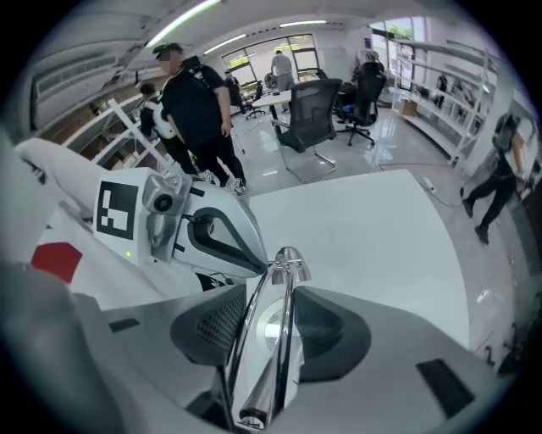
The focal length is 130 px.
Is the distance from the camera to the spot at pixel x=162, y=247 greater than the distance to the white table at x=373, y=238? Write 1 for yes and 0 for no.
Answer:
0
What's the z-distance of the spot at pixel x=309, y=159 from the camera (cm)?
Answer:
Roughly 170.4 centimetres.
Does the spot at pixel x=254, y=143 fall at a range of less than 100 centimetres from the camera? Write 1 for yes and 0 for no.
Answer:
0
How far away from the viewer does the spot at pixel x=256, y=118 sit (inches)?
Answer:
128.9 inches from the camera.
